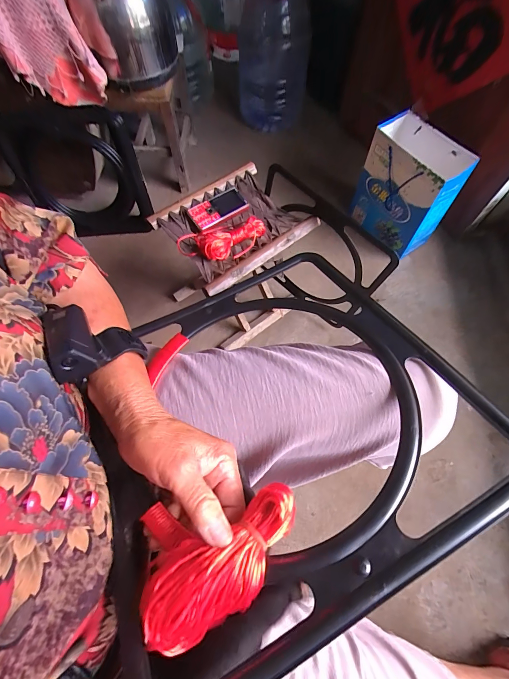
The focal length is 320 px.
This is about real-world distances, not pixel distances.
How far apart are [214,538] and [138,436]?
9.1cm

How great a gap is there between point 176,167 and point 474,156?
34.70 inches

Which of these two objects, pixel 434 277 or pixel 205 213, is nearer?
pixel 205 213

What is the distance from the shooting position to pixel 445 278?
3.219ft

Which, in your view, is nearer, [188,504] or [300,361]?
[188,504]

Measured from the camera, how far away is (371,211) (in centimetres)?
99.8

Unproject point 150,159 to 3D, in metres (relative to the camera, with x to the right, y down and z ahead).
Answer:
(-0.362, -0.623, 1.091)

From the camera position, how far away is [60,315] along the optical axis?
266 millimetres

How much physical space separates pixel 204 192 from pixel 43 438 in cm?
61.9

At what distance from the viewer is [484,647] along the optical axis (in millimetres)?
596

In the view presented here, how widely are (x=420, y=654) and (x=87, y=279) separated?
0.72 metres

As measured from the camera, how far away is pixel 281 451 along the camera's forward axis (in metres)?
0.30

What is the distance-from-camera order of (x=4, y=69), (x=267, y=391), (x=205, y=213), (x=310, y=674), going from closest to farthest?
(x=267, y=391) < (x=310, y=674) < (x=205, y=213) < (x=4, y=69)

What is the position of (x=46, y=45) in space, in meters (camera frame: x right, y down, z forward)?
(-0.452, -0.637, 0.684)

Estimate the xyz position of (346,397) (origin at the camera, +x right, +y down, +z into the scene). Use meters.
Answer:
(0.084, 0.053, 0.289)

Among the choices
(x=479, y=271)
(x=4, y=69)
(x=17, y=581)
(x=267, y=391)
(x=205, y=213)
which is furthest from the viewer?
(x=479, y=271)

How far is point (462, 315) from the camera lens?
3.034ft

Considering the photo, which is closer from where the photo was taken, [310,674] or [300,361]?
[300,361]

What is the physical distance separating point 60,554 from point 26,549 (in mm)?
29

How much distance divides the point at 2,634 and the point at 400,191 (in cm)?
102.3

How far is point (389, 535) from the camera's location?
8.51 inches

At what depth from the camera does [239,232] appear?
623mm

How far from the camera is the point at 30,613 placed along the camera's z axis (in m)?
0.19
